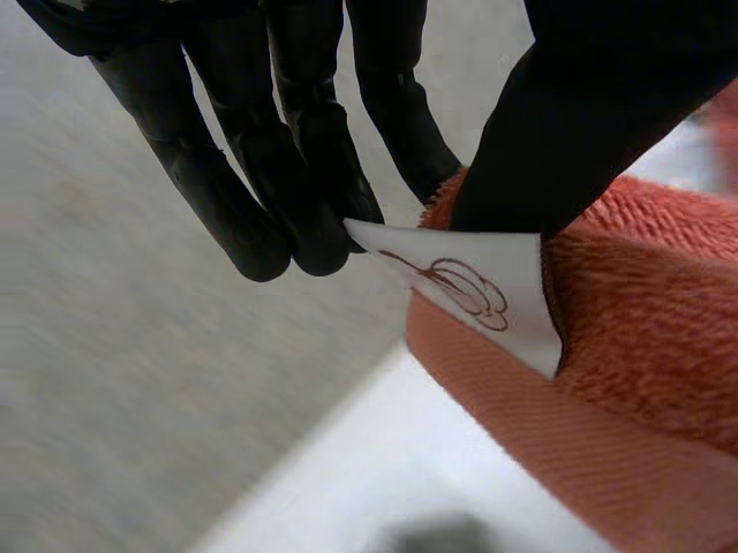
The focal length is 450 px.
**I'd like to know how much farther the spot at [405, 210] is than the spot at [399, 468] from where the camera is. Measure in metres.**
0.129 m

**Estimate the distance between the camera and the spot at [171, 354]. Measure in metres.**
0.537 m

**What distance is there between the spot at [97, 339] and the spot at [14, 219]? Measure in metres.**
0.150 m

**Nearer to camera: the spot at [97, 339], or the spot at [332, 287]?**
the spot at [97, 339]

**please estimate depth for the spot at [38, 38]
Measure in metres.**
0.457 m

**From the camera's point of view, is the spot at [14, 219] more than 0.9 m away?**
no

**How far are the spot at [171, 354] and the spot at [399, 468] from each other? Measure in metres.**
0.300 m

